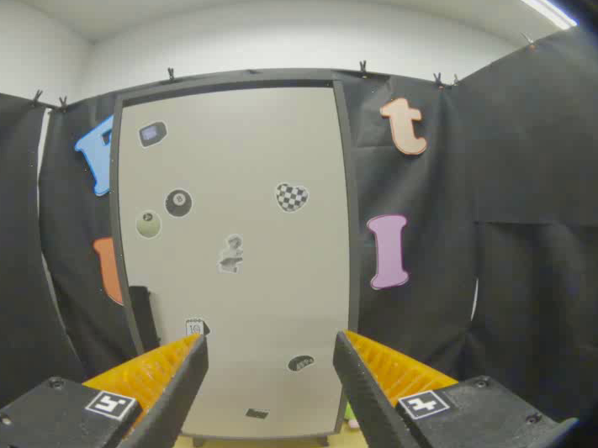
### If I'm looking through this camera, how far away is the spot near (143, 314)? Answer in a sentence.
The z-distance from the camera to the spot near (143, 314) is 0.359m.

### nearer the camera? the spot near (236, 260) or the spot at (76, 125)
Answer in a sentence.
Of the spot near (236, 260) and the spot at (76, 125), the camera is closer to the spot near (236, 260).

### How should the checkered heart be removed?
Lift it gently by one edge and peel it slowly so that it doesn't tear or crease.

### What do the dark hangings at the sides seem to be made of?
Black fabric or sheeting

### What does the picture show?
A gripper with black and orange fingers faces a pale, dark-framed panel dotted with small pictures, with black hangings and colorful letters around it.

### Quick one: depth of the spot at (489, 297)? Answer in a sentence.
As far as I can tell, the spot at (489, 297) is 0.752m from the camera.

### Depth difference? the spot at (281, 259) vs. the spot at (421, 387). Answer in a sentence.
The spot at (281, 259) is farther from the camera than the spot at (421, 387) by 0.307m.

